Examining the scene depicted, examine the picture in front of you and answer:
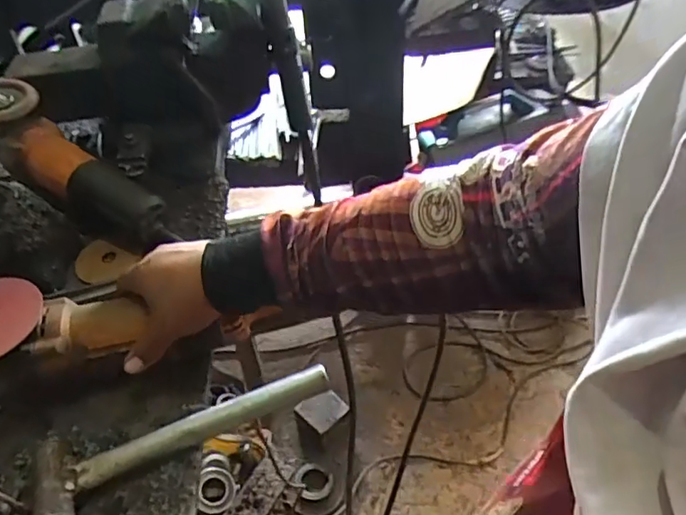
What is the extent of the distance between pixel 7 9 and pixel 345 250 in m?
1.26

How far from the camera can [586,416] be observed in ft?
0.77

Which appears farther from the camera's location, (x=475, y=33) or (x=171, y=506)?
(x=475, y=33)

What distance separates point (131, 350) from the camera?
0.48 meters

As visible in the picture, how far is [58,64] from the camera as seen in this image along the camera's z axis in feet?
2.25

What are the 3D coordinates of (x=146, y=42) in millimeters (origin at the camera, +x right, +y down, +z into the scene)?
(-215, -235, 616)

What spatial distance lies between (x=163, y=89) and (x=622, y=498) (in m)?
0.61

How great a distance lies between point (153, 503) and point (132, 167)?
38.8 cm

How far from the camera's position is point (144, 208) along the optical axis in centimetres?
59.8

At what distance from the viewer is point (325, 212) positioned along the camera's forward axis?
41.5 centimetres

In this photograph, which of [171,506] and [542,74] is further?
[542,74]

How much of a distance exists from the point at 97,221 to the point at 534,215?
0.48 metres

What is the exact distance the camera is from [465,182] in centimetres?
37.4

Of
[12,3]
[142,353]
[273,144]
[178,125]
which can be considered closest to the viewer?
[142,353]

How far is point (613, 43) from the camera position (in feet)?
4.71

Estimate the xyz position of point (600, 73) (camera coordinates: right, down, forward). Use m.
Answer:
(0.668, -0.477, 1.498)

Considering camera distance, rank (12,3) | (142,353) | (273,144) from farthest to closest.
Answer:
(273,144) → (12,3) → (142,353)

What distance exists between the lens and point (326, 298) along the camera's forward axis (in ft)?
1.38

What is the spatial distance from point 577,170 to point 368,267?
0.15 meters

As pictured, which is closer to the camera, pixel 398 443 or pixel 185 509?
pixel 185 509

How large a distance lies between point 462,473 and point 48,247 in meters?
1.09

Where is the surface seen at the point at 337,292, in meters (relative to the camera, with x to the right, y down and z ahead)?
(-0.004, 0.025, 0.410)

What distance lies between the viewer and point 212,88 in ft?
2.31
